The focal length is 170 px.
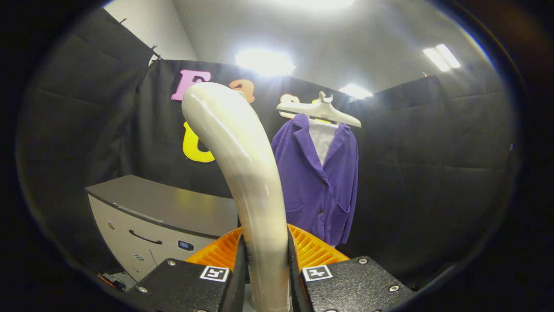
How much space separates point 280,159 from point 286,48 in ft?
9.633

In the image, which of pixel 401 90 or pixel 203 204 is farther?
pixel 401 90

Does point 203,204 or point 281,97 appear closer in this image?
point 203,204

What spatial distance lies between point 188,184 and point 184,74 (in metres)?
0.971

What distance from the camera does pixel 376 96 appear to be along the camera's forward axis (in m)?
1.069

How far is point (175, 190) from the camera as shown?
22.69 inches

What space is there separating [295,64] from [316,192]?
3.284m

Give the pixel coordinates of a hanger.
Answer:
(319, 109)

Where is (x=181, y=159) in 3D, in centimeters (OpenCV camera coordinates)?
(-64.7, 3.0, 100.4)

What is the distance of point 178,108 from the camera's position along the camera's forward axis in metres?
1.000

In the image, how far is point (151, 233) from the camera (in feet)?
1.015

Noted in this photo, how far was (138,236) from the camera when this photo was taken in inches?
11.64

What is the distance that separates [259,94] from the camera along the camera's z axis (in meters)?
1.232

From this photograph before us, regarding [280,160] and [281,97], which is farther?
[281,97]

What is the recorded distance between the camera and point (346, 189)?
2.048 ft

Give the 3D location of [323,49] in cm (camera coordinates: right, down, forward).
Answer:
(87.6, -218.4, 235.9)

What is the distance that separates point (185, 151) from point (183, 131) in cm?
16.0

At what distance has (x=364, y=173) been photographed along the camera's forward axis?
41.70 inches

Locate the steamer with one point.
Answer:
[246, 178]
